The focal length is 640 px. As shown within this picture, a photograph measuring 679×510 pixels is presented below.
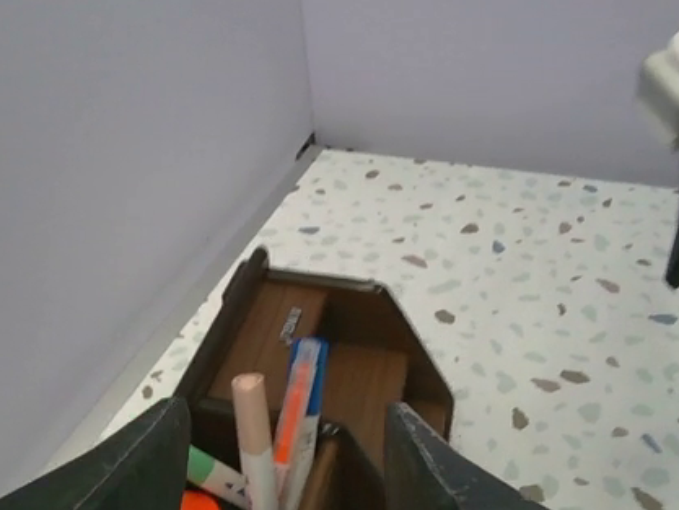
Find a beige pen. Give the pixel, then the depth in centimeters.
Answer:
(254,460), 24.6 centimeters

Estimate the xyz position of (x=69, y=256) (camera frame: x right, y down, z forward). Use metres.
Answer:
(-0.197, 0.001, 0.456)

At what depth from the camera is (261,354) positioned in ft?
1.056

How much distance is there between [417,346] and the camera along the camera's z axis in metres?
0.375

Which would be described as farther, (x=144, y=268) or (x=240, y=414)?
(x=144, y=268)

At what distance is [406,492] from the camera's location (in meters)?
0.108

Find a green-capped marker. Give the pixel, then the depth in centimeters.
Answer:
[212, 478], 26.3 centimeters

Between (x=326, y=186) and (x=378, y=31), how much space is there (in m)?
0.188

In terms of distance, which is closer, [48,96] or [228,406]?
[228,406]

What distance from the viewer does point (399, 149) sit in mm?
816

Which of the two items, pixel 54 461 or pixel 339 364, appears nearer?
pixel 339 364

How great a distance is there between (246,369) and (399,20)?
532 mm

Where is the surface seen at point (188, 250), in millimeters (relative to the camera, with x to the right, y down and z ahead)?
(-145, -4, 604)

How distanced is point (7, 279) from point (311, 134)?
1.647ft

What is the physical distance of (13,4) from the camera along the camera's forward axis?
383 mm

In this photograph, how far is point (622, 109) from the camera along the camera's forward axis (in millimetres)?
693

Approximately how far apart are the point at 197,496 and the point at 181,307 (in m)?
0.328

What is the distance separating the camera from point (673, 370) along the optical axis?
466 millimetres

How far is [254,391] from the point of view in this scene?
24.1 cm
